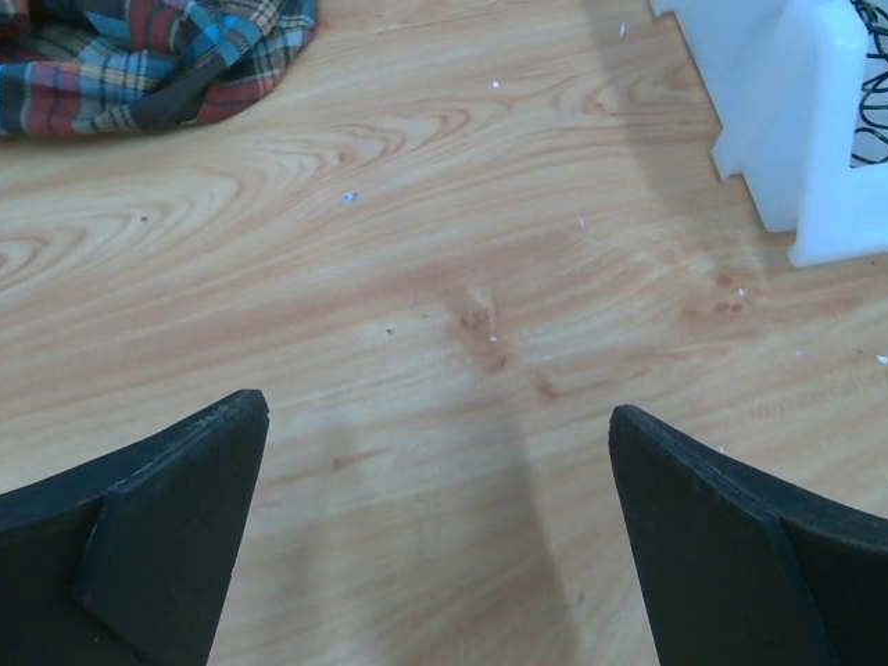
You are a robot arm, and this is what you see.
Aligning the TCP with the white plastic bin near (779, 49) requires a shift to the right.
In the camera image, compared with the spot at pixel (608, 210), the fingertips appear lower.
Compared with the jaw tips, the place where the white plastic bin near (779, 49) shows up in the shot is higher.
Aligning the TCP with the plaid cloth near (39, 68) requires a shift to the left.
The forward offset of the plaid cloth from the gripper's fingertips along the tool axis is 152 mm.
